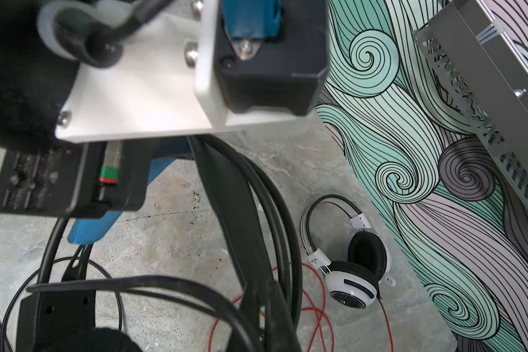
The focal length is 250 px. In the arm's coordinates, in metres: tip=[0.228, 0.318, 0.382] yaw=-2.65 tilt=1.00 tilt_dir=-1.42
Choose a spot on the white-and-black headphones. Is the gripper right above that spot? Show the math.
White-and-black headphones: pixel (354, 277)
Where the gripper would land: (147, 282)
Error right in the picture ≈ 0.348 m
Error up in the picture ≈ 0.005 m
Picture right, in the arm's axes = (cos(yaw), sin(yaw)) = (cos(-2.65), sin(-2.65)) = (-0.882, -0.472)
Picture up, in the arm's axes = (-sin(yaw), cos(yaw)) = (0.472, -0.882)
Move = error right × picture right + error up × picture up = 0.348 × (-0.882, -0.472) + 0.005 × (0.472, -0.882) = (-0.305, -0.169) m
New position = tip + move = (0.228, 0.318) + (-0.305, -0.169) = (-0.077, 0.149) m
Distance to move = √((-0.305)² + (-0.169)²) = 0.349 m
Lined up (within 0.02 m)? 0.349 ≥ 0.02, so no
